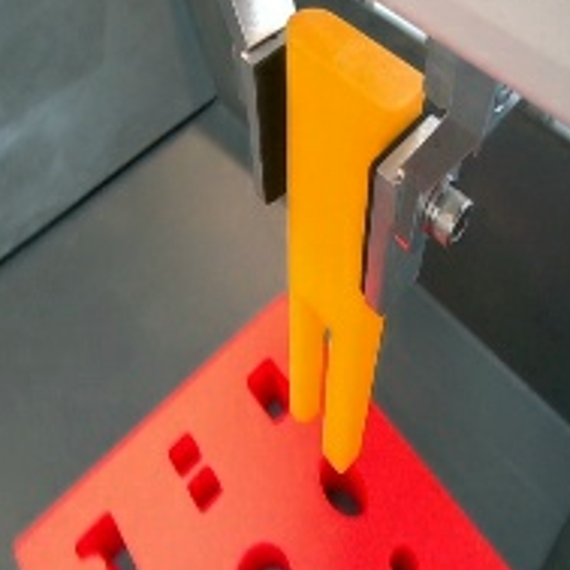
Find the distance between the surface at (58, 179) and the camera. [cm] Estimated at 50.8 cm.
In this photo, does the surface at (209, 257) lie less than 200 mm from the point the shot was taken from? No.
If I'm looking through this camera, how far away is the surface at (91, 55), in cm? It's about 52.7 cm away.
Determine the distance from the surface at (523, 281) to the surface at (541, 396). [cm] Roughly 8.0 cm in a straight line.
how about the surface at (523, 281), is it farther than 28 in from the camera No.
